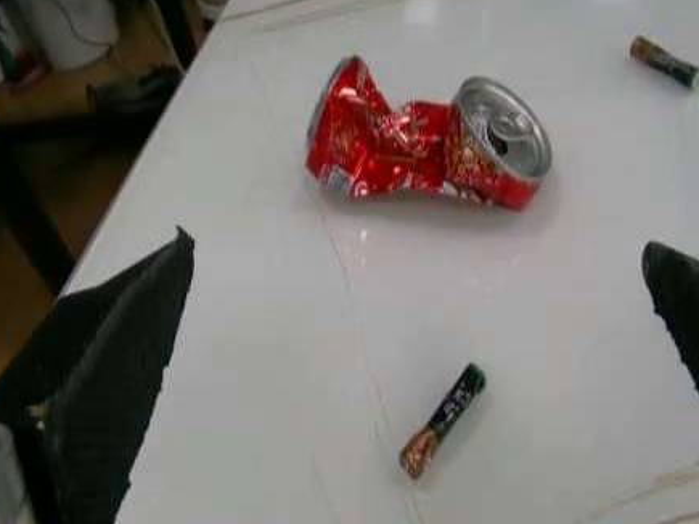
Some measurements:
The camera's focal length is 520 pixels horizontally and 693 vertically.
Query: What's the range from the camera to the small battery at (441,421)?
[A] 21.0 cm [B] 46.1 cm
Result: [A] 21.0 cm
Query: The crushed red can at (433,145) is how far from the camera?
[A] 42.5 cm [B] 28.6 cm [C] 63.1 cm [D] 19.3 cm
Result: [B] 28.6 cm
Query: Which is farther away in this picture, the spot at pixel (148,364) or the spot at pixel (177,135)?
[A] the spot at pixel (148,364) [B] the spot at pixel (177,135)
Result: [B] the spot at pixel (177,135)
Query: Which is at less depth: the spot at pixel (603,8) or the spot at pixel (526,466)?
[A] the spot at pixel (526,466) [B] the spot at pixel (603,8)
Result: [A] the spot at pixel (526,466)
